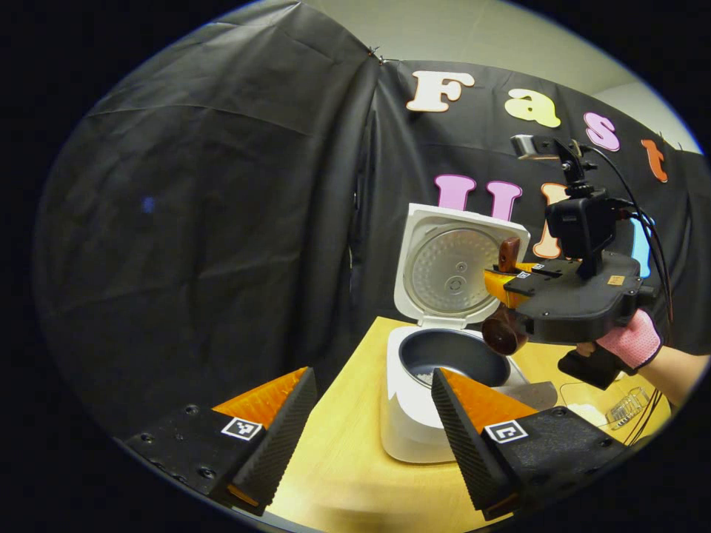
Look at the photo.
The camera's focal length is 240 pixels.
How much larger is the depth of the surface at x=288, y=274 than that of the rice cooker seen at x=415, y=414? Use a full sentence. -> The surface at x=288, y=274 sits deeper in the scene than the rice cooker seen at x=415, y=414, by 16.6 inches.
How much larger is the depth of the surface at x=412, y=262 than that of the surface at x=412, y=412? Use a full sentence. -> The surface at x=412, y=262 sits deeper in the scene than the surface at x=412, y=412, by 8.4 inches.
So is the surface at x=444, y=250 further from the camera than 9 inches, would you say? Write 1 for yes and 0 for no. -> 1
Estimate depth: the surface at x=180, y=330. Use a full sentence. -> The camera's distance to the surface at x=180, y=330 comes out to 14.2 inches.
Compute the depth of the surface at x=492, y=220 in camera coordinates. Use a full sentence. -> The camera sees the surface at x=492, y=220 at a depth of 13.4 inches.
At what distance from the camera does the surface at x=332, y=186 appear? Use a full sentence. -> Relative to the camera, the surface at x=332, y=186 sits at a depth of 28.2 inches.
